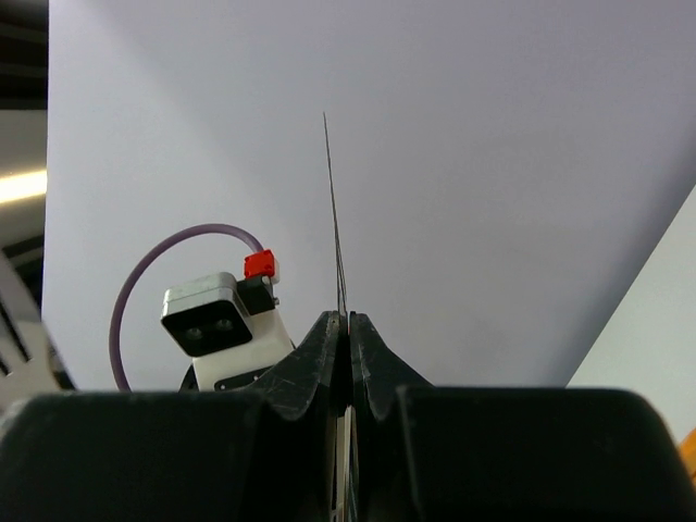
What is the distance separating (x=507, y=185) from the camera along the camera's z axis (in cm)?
61.1

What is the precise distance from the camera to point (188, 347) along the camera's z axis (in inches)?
9.97

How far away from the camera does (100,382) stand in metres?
0.862

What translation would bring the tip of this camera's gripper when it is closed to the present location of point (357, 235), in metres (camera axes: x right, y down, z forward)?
(0.020, -0.058, 0.522)

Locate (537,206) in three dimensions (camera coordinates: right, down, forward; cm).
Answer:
(27.8, -7.7, 61.4)

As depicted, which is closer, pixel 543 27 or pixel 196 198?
pixel 543 27

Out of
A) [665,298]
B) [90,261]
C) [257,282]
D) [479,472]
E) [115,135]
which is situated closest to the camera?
[479,472]

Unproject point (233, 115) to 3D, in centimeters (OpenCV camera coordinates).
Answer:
(-16.4, -21.3, 63.4)

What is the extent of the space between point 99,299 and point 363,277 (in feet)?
1.633

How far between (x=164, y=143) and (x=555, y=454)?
0.725 meters

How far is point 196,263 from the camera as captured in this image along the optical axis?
0.712 meters

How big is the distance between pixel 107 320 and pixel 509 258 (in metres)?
0.726

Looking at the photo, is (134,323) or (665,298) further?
(134,323)

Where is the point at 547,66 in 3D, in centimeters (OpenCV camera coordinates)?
(26.5, -25.0, 55.2)

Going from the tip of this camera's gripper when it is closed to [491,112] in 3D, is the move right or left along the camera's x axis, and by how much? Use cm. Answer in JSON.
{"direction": "right", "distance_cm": 20.0}

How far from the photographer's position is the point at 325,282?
707 mm

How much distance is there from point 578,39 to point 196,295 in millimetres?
567

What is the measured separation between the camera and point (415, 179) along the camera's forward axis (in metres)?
0.628

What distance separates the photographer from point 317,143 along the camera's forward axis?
0.630 meters

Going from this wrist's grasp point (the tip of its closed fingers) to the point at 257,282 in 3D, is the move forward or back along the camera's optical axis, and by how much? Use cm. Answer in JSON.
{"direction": "forward", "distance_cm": 9.6}

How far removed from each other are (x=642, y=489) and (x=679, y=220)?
2.217 ft

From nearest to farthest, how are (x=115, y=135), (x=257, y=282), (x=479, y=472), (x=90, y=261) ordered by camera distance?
1. (x=479, y=472)
2. (x=257, y=282)
3. (x=115, y=135)
4. (x=90, y=261)

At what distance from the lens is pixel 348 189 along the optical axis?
648 millimetres

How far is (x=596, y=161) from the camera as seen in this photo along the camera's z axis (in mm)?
582

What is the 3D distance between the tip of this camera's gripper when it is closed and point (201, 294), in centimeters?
11.9

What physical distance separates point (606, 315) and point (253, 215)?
56.9 centimetres

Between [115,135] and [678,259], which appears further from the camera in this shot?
[115,135]
